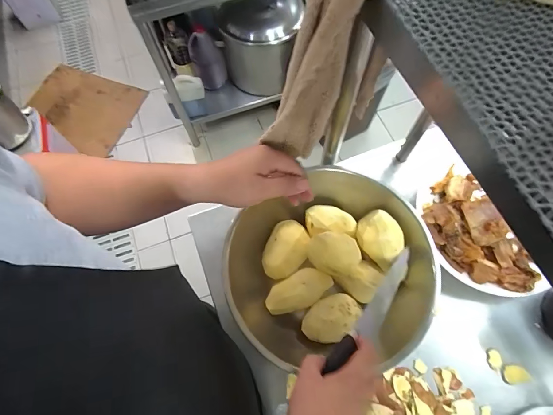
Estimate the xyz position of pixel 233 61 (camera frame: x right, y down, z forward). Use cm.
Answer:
(-20.4, -68.8, 151.8)

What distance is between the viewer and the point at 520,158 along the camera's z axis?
0.639 feet

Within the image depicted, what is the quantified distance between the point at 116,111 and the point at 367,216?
79.50 inches

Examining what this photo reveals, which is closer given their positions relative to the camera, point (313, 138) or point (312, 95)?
point (312, 95)

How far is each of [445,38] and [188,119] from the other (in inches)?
60.94

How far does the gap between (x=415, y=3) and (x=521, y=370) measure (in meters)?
0.57

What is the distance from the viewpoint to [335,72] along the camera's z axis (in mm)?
309

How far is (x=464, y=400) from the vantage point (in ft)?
1.62

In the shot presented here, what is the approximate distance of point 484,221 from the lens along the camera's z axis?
0.56m

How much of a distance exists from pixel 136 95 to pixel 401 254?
2.05 meters

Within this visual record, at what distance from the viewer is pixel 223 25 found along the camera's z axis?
150.4 cm

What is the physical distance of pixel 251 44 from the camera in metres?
1.37

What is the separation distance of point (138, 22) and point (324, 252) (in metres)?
1.14

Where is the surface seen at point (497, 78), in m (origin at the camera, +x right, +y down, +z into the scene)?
(0.151, -0.088, 0.220)

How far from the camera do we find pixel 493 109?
0.688ft

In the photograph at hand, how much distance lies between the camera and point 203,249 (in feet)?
1.95

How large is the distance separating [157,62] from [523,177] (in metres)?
1.43

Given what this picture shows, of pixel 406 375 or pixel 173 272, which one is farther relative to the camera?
pixel 406 375

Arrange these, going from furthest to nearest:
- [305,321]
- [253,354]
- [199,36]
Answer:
[199,36]
[253,354]
[305,321]

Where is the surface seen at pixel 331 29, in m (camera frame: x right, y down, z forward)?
(0.042, -0.135, 0.245)

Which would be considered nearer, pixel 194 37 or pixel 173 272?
pixel 173 272

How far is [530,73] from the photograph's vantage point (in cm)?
22.1

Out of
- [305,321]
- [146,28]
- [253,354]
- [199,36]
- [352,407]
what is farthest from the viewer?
[199,36]
